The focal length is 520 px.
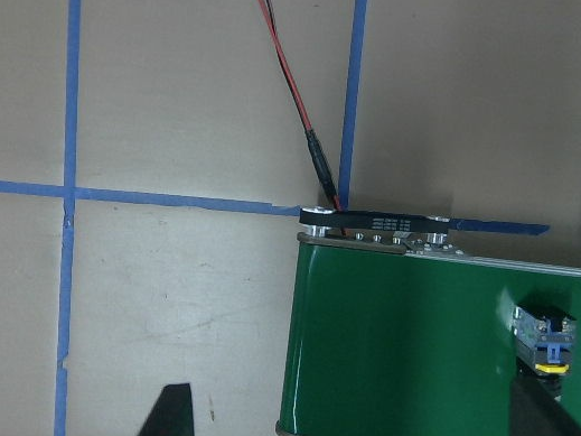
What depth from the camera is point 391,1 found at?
43.4cm

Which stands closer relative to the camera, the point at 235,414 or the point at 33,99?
the point at 33,99

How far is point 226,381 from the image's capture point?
0.478m

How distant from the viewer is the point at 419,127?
0.447 m

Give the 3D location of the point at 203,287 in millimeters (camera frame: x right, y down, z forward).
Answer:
(-78, 62, 467)

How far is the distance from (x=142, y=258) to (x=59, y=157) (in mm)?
112

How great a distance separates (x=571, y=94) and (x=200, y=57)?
1.055ft

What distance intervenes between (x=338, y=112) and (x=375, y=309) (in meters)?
0.170

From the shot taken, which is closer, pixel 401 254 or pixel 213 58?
pixel 401 254

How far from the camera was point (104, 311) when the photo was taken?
47.1 centimetres

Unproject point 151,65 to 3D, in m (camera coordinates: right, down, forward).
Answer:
(-0.118, -0.130, 0.444)

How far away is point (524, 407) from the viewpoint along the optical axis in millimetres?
134

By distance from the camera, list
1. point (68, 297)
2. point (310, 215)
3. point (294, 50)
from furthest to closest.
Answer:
point (68, 297) > point (294, 50) > point (310, 215)

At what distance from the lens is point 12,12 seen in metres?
0.440

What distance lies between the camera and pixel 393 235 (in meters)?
0.405

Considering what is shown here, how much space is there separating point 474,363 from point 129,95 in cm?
35.7

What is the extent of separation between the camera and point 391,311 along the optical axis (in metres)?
0.395

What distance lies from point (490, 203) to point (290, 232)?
0.179m

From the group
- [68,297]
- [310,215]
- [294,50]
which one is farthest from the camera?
[68,297]

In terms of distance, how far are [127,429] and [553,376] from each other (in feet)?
1.206

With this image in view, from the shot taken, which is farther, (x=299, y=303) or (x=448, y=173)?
(x=448, y=173)

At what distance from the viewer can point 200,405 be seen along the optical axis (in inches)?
18.92

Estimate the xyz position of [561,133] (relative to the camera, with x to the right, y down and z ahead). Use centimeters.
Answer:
(23.7, -7.3, 44.6)
